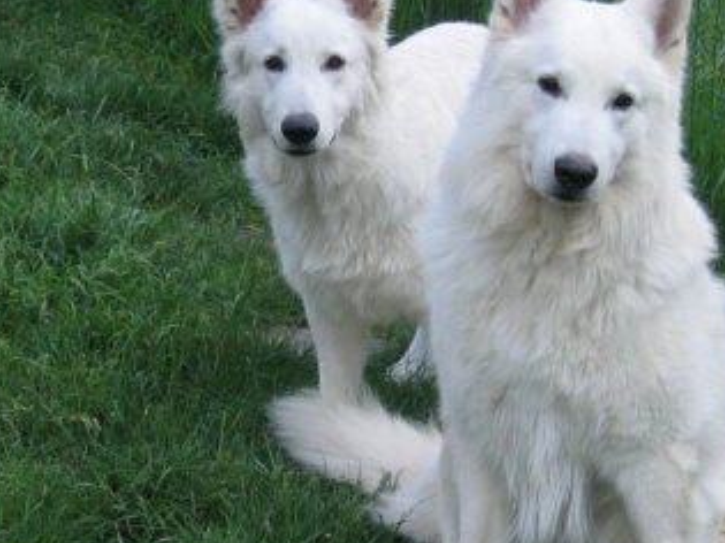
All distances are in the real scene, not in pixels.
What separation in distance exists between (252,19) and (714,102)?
1375 mm

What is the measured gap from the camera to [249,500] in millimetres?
4071

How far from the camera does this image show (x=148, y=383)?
4.71m

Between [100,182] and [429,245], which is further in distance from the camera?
[100,182]

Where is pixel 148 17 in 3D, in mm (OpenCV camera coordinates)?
(-909, -1080, 7415)

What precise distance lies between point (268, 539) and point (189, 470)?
1.21 ft

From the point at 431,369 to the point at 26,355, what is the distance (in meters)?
1.23

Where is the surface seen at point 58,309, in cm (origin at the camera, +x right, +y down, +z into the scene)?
(-87, 11, 501)

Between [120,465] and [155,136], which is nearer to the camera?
[120,465]

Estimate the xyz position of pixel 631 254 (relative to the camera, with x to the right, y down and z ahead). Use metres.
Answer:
(0.57, -0.04, 3.66)

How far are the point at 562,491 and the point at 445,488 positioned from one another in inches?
13.1

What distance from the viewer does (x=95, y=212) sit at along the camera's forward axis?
5.47 m

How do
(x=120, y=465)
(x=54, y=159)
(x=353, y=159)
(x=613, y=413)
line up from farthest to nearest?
1. (x=54, y=159)
2. (x=353, y=159)
3. (x=120, y=465)
4. (x=613, y=413)

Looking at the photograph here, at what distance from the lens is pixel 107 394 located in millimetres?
4567

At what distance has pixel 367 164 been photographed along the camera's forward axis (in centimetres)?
496

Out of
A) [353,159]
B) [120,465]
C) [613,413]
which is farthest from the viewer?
[353,159]

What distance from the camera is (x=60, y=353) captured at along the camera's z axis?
478cm

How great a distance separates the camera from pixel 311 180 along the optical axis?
494 cm

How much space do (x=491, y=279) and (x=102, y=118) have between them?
310cm

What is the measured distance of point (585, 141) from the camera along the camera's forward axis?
11.5 ft

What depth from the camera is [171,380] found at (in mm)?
4728

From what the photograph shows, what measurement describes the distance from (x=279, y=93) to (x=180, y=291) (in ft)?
2.45
